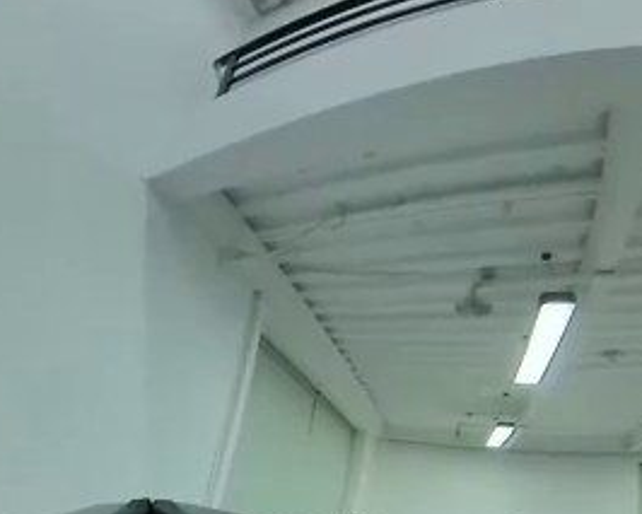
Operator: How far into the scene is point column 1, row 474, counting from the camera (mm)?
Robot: approximately 692 mm
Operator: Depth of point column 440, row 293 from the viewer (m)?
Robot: approximately 2.715 m
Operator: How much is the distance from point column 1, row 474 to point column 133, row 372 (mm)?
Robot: approximately 705 mm
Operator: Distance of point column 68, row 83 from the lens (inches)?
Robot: approximately 50.0 in
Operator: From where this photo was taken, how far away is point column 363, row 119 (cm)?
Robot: approximately 146.7 cm
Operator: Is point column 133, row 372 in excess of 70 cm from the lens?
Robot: yes
